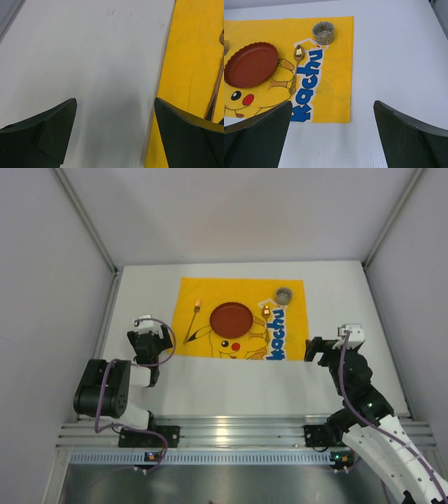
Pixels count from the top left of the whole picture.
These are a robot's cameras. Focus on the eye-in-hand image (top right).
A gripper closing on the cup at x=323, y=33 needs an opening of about 7 cm.
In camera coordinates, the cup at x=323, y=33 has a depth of 46 cm.
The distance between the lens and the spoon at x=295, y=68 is 41 cm.
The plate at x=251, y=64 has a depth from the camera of 43 cm.
